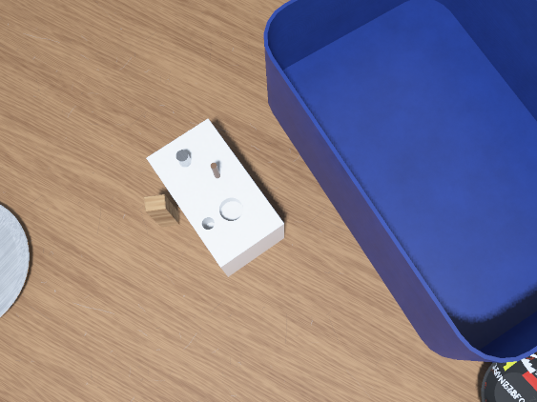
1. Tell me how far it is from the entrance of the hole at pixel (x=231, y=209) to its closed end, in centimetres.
1.4
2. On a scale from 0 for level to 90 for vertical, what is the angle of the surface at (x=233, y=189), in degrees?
0
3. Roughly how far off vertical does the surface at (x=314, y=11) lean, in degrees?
0
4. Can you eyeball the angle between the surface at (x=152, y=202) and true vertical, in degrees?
90
